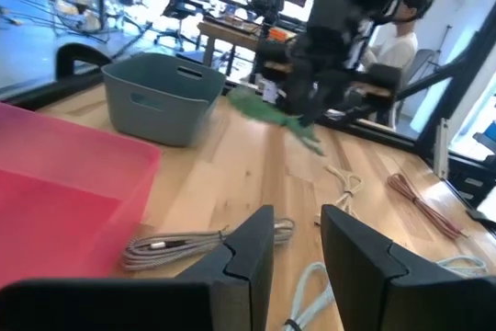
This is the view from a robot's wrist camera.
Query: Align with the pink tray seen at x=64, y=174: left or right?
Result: I'm going with left.
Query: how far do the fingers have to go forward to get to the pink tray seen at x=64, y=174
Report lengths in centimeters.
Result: About 16 centimeters, forward only.
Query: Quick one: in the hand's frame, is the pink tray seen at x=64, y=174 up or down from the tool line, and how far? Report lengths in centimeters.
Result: Move the gripper 4 centimeters down.
